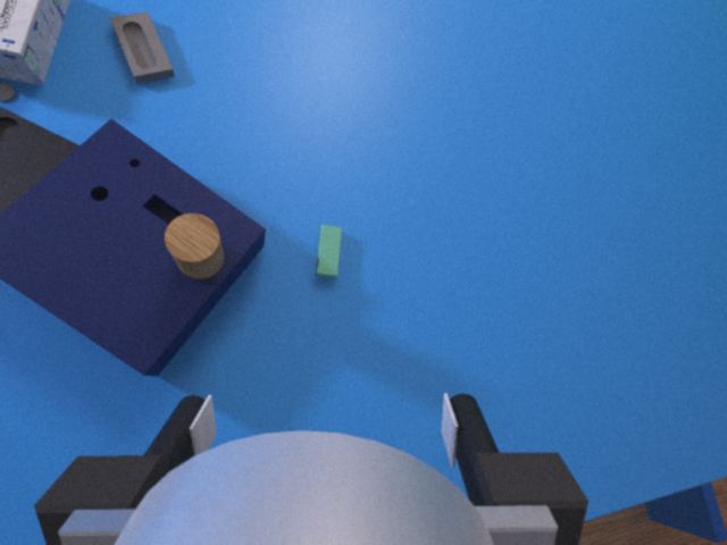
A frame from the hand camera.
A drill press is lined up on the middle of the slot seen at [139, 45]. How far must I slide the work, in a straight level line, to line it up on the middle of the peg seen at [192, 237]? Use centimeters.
24
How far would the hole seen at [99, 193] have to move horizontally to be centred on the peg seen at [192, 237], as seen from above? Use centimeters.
9
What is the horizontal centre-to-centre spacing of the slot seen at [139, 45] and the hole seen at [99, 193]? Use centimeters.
18
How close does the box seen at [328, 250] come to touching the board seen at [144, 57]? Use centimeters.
21
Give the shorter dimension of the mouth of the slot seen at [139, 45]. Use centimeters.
2
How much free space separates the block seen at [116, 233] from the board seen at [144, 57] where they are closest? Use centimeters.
7
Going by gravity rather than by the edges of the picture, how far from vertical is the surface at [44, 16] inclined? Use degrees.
0
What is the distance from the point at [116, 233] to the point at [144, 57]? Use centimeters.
21
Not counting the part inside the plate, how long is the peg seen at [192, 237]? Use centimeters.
5
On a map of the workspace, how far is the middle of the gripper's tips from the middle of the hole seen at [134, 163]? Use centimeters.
23
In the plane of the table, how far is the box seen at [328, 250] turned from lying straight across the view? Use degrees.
86
